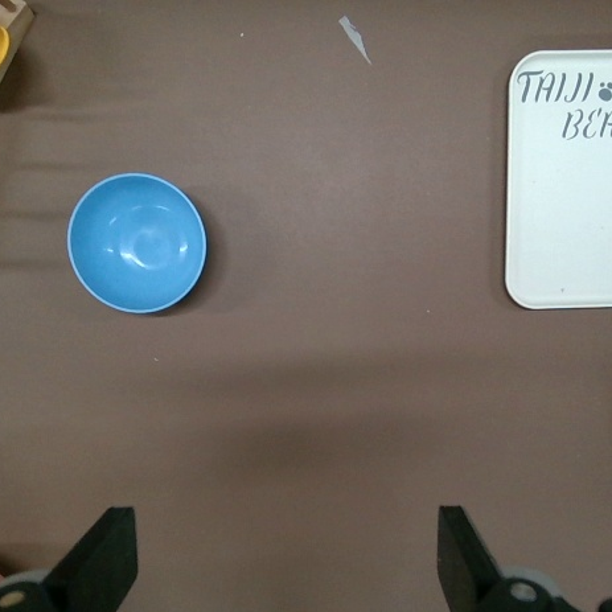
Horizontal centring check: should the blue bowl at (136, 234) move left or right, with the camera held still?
Right.
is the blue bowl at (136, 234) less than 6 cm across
Nope.
